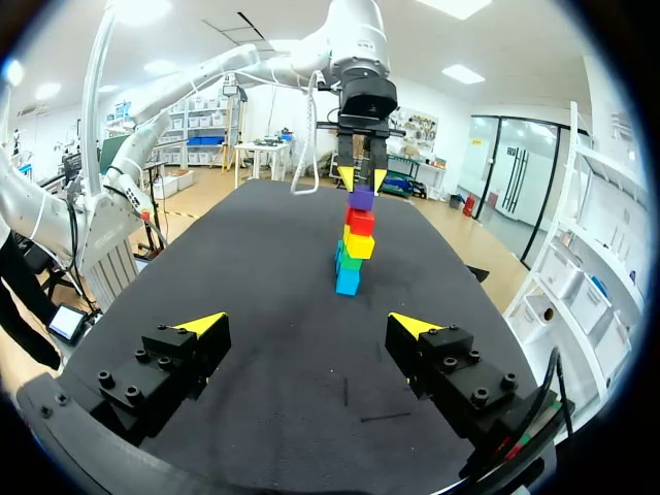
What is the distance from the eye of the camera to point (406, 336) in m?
0.079

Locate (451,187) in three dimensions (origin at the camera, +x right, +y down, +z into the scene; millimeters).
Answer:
(3267, -1280, 4431)

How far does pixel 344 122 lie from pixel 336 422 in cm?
36.5

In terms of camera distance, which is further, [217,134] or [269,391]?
[217,134]

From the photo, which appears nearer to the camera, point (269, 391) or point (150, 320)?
point (269, 391)

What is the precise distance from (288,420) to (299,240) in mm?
349

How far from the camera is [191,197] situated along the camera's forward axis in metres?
2.638

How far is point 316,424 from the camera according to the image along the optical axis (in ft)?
0.500

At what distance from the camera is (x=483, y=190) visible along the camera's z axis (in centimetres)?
354.2

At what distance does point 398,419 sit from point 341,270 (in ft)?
0.731

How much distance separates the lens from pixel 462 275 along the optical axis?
0.414 meters

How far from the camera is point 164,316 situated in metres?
0.228

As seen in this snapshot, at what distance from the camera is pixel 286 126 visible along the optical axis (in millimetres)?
3977

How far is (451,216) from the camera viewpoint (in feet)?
11.687

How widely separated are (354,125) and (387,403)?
35.4cm

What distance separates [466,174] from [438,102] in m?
1.790

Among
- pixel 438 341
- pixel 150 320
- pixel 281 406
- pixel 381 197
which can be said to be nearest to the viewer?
pixel 438 341

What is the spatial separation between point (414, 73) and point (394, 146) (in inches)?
71.58

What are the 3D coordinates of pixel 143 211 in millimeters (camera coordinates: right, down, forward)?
(-501, -82, 487)

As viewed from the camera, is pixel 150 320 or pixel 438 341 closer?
pixel 438 341

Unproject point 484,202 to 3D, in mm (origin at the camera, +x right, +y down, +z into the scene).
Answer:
(3559, -793, 3554)

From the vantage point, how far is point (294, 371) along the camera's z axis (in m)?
0.205

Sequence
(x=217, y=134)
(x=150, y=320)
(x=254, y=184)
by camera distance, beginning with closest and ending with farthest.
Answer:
(x=150, y=320) → (x=254, y=184) → (x=217, y=134)
